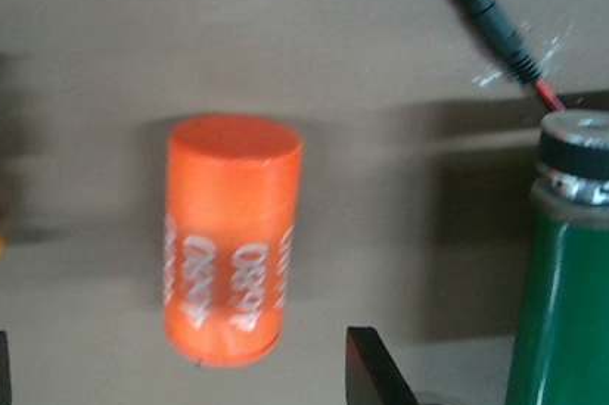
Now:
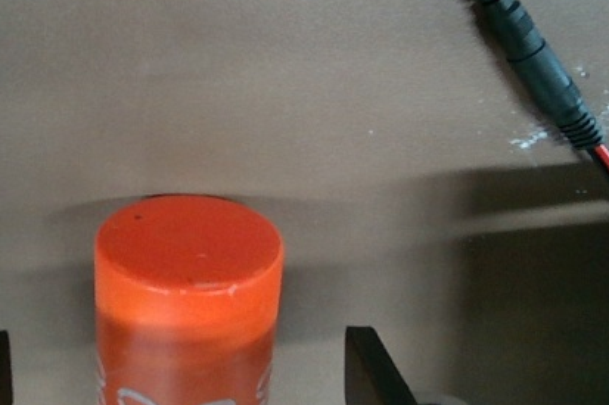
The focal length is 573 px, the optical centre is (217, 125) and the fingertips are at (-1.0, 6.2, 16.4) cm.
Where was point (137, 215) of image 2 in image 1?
[198, 122]
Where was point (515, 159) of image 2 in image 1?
[476, 93]
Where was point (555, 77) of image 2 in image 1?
[502, 27]
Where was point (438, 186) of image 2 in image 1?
[418, 112]
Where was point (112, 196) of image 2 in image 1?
[178, 113]
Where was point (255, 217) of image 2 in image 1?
[282, 127]
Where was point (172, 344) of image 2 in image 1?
[224, 200]
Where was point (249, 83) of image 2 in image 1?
[278, 30]
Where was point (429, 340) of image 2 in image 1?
[410, 236]
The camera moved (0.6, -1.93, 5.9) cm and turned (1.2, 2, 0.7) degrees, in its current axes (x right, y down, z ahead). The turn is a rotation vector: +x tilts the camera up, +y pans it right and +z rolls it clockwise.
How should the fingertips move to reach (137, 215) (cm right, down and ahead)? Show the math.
Match in image 1: (198, 122)
Lens distortion: small
With the camera's turn undone = (198, 122) rotated by (-1.2, -2, -0.7) degrees = (178, 134)
Disparity in y = 134 - 215 = -81 px
Pixels from centre = 134 - 125 = 9 px
Depth = (focal length * move down - pixels from centre * move ahead) / disparity = (573 * (-1.93) - 9 * 5.9) / (-81) = (-1105.89 - 53.1) / (-81) = -1158.99 / (-81) = 14.3 cm
Right of the camera = (x - centre x) * depth / focal length = (137 - 217) * 14.3 / 573 = -2.0 cm
Down from the camera = (y - centre y) * depth / focal length = (215 - 125) * 14.3 / 573 = 2.2 cm
Offset = (right, down, depth) - fingertips = (-2.0, 2.2, 14.3) - (-1.0, 6.2, 16.4) = (-1.0, -4.0, -2.1) cm
Between the fingers? no
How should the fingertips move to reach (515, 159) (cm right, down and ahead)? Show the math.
Match in image 1: (476, 93)
Lens distortion: small
With the camera's turn undone = (476, 93) rotated by (-1.2, -2, -0.7) degrees = (452, 102)
Disparity in x = 452 - 515 = -63 px
Pixels from centre = 452 - 217 = 235 px
Depth = (focal length * move right - pixels from centre * move ahead) / disparity = (573 * 0.6 - 235 * 5.9) / (-63) = (343.8 - 1386.5) / (-63) = -1042.7 / (-63) = 16.6 cm
Right of the camera = (x - centre x) * depth / focal length = (515 - 217) * 16.6 / 573 = 8.6 cm
Down from the camera = (y - centre y) * depth / focal length = (159 - 125) * 16.6 / 573 = 1.0 cm
Offset = (right, down, depth) - fingertips = (8.6, 1.0, 16.6) - (-1.0, 6.2, 16.4) = (9.6, -5.2, 0.2) cm
Between the fingers? no
